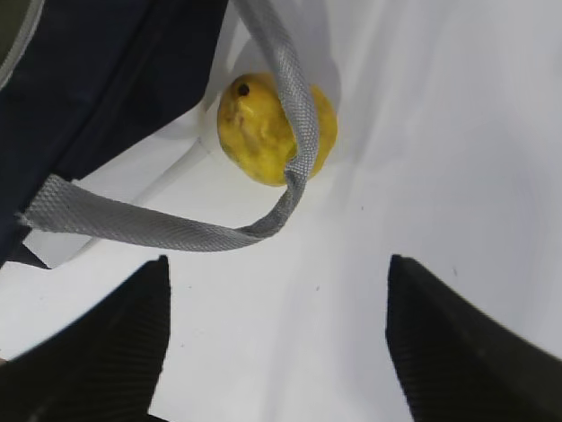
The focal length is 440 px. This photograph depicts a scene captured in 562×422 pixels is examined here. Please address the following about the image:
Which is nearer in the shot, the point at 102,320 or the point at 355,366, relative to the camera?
the point at 102,320

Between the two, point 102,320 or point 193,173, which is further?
point 193,173

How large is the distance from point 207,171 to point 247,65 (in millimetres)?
81

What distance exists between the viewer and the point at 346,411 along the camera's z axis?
1.087 feet

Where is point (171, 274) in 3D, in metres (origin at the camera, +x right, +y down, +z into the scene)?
(-0.080, 0.047, 0.327)

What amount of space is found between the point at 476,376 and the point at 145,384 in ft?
0.23

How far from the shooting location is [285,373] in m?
0.33

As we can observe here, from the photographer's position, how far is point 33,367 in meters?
0.07

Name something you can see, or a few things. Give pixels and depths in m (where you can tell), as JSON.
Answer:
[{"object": "grey handle", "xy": [296, 114]}, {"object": "pear", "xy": [257, 136], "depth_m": 0.245}]

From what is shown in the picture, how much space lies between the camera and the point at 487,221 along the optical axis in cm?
31.4

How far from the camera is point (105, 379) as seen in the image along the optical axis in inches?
3.17

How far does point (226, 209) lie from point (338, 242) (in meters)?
0.08

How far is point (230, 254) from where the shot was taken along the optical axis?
1.063 feet

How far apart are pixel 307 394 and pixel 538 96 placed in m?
0.27

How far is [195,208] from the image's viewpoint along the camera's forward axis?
0.32 m

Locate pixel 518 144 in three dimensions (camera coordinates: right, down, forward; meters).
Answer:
(0.166, -0.047, 0.309)

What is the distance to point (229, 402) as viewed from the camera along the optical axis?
33.5 centimetres
